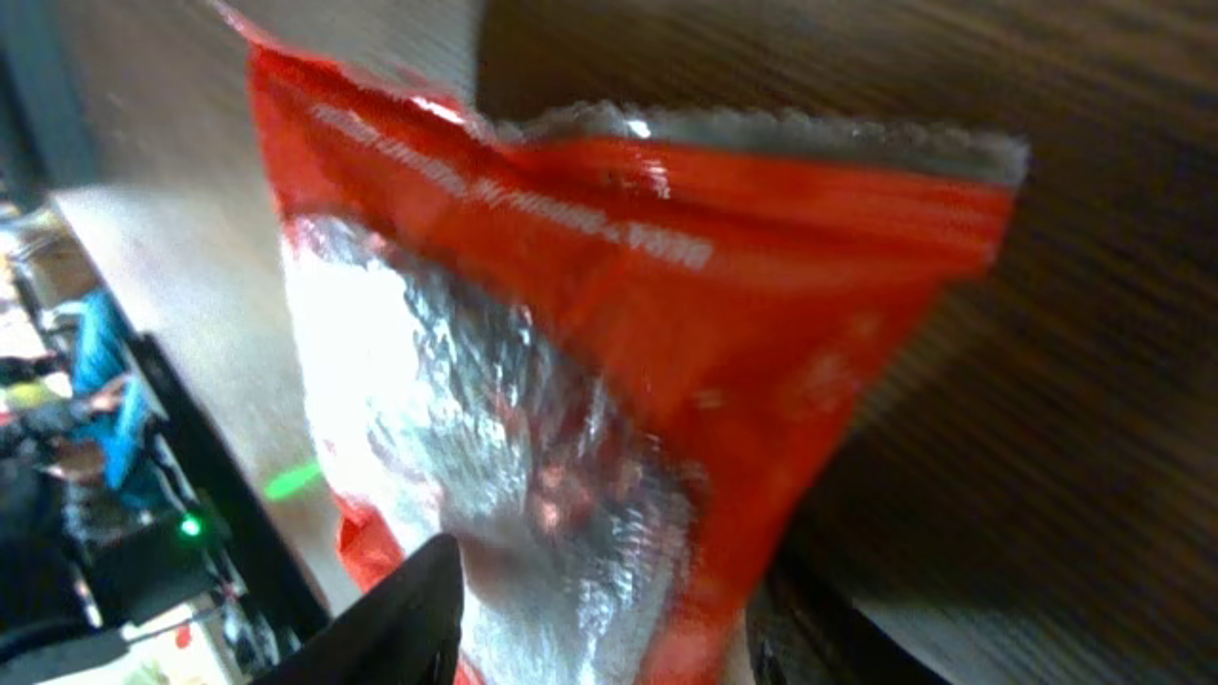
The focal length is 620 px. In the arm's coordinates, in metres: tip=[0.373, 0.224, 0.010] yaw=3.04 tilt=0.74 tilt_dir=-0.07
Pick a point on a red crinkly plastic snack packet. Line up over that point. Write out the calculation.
Red crinkly plastic snack packet: pixel (611, 292)
Spot straight below the gripper: (602, 566)
Error right in the picture ≈ -0.001 m
Error up in the picture ≈ 0.044 m
Picture right, in the arm's axes = (cos(yaw), sin(yaw)) = (cos(3.04), sin(3.04)) = (-0.995, 0.101)
Picture up, in the arm's axes = (-sin(yaw), cos(yaw)) = (-0.101, -0.995)
Move = error right × picture right + error up × picture up = -0.001 × (-0.995, 0.101) + 0.044 × (-0.101, -0.995) = (-0.003, -0.044) m
New position = tip + move = (0.373, 0.224) + (-0.003, -0.044) = (0.370, 0.180) m
Distance to move = √((-0.003)² + (-0.044)²) = 0.044 m
Lined up to begin with (within 0.02 m)? 0.044 ≥ 0.02, so no
